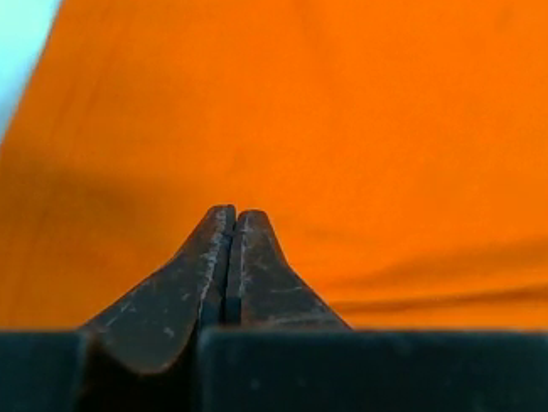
the spot at column 258, row 227 depth value - 13 centimeters
depth reading for the spot at column 284, row 120 - 23 centimeters
estimated 3D distance, the spot at column 265, row 81 to the spot at column 306, row 325 - 15 centimeters
the spot at column 188, row 139 depth estimate - 22 centimeters
the spot at column 306, row 325 depth from viewpoint - 8 centimeters
distance between the spot at column 474, row 110 and the spot at column 327, row 291 - 9 centimeters
3D distance between the spot at column 188, row 139 and the spot at column 258, row 227 - 10 centimeters
